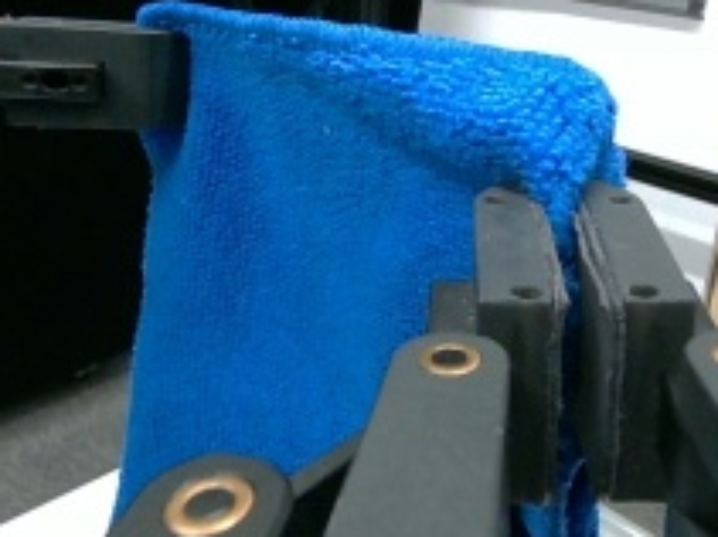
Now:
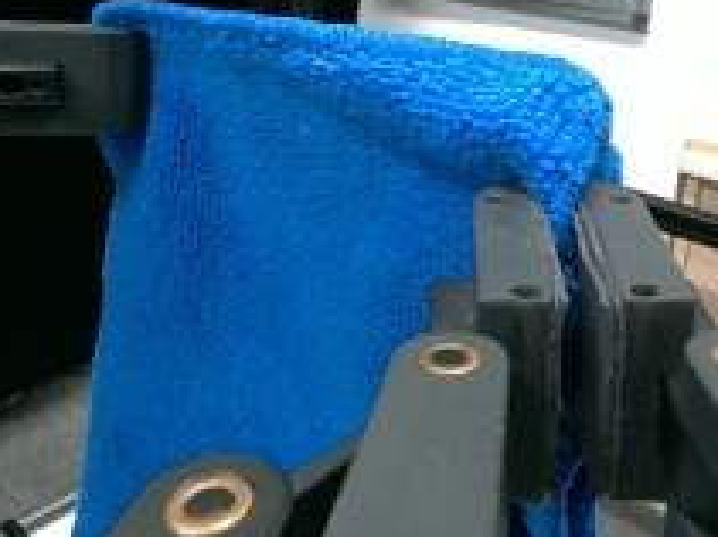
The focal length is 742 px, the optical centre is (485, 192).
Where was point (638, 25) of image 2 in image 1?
[694, 11]
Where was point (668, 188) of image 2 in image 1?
out of view
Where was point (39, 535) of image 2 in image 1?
hidden
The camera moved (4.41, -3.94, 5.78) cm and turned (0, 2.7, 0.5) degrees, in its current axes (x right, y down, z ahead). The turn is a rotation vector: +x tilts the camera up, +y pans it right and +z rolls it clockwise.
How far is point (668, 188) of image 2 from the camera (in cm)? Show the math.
In image 1: out of view, so can't triangulate
Depth by eye ≈ 135.9 cm
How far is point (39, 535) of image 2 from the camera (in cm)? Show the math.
In image 1: hidden, so can't triangulate
Depth by eye ≈ 53.4 cm
